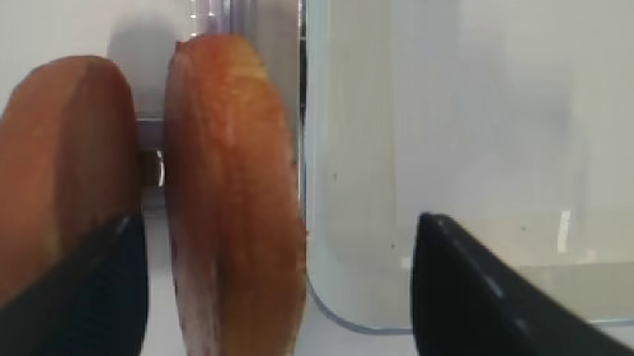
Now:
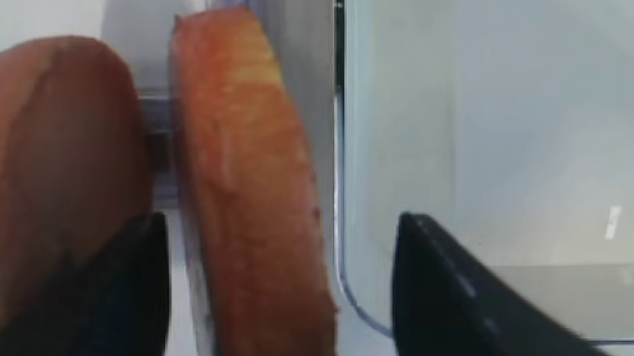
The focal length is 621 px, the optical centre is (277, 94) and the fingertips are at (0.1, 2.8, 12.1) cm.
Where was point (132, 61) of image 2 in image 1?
[133, 87]
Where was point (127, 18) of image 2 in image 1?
[128, 52]
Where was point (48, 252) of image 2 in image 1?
[84, 214]
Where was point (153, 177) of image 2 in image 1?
[141, 188]
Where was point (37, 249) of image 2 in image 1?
[76, 210]
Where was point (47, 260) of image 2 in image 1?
[83, 219]
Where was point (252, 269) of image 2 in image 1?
[247, 201]
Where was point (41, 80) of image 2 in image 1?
[80, 82]
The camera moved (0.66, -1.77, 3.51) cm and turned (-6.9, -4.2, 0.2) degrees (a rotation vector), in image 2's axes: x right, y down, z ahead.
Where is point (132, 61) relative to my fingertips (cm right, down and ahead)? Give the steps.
Same point in image 1: (133, 87)
Lens distortion: small
With the camera's turn undone = (133, 87) rotated by (6.9, 4.2, -0.2) degrees = (179, 13)
Disparity in y = 13 − 61 = -48 px
Pixels from centre = 13 − 94 = -81 px
Depth = (focal length × move down − pixels from centre × move ahead) / disparity = (621 × (-1.77) − (-81) × 3.51) / (-48) = (-1099.17 − (-284.31)) / (-48) = -814.86 / (-48) = 17.0 cm
Right of the camera = (x − centre x) × depth / focal length = (132 − 277) × 17.0 / 621 = -4.0 cm
Down from the camera = (y − centre y) × depth / focal length = (61 − 94) × 17.0 / 621 = -0.9 cm
From the fingertips = (right, down, depth) − fingertips = (-4.0, -0.9, 17.0) − (0.1, 2.8, 12.1) = (-4.1, -3.7, 4.9) cm
Between the fingers? no
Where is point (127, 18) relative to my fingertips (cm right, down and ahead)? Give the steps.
Same point in image 1: (128, 52)
Lens distortion: small
With the camera's turn undone = (128, 52) rotated by (6.9, 4.2, -0.2) degrees = (173, -23)
Disparity in x = 173 − 127 = 46 px
Pixels from centre = 173 − 277 = -104 px
Depth = (focal length × move right − pixels from centre × move ahead) / disparity = (621 × 0.66 − (-104) × 3.51) / 46 = (409.86 − (-365.04)) / 46 = 774.9 / 46 = 16.8 cm
Right of the camera = (x − centre x) × depth / focal length = (127 − 277) × 16.8 / 621 = -4.1 cm
Down from the camera = (y − centre y) × depth / focal length = (18 − 94) × 16.8 / 621 = -2.1 cm
From the fingertips = (right, down, depth) − fingertips = (-4.1, -2.1, 16.8) − (0.1, 2.8, 12.1) = (-4.2, -4.9, 4.7) cm
Between the fingers? no
